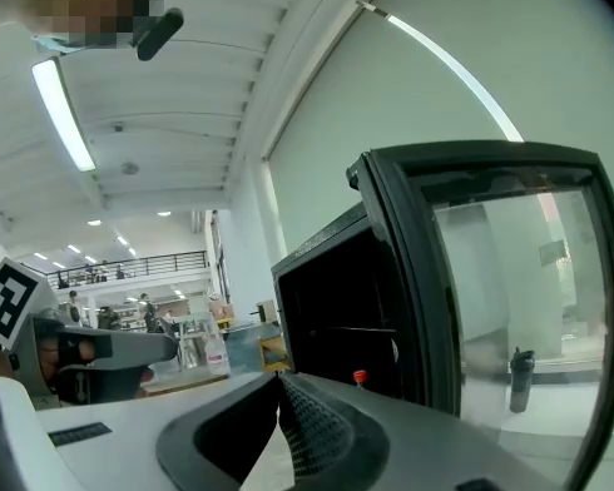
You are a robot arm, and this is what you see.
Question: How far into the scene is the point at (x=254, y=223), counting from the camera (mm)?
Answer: In camera coordinates, the point at (x=254, y=223) has a depth of 2061 millimeters.

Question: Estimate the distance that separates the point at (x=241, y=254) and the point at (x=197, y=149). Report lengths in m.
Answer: The point at (x=241, y=254) and the point at (x=197, y=149) are 1.536 meters apart.

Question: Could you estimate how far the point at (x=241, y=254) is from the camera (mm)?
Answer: Relative to the camera, the point at (x=241, y=254) sits at a depth of 2630 millimeters.

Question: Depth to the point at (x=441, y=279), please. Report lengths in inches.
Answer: The distance between the lens and the point at (x=441, y=279) is 3.7 inches.

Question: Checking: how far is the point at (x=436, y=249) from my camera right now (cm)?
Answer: From where the picture was taken, the point at (x=436, y=249) is about 10.1 centimeters away.

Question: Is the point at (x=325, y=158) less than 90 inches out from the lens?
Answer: Yes

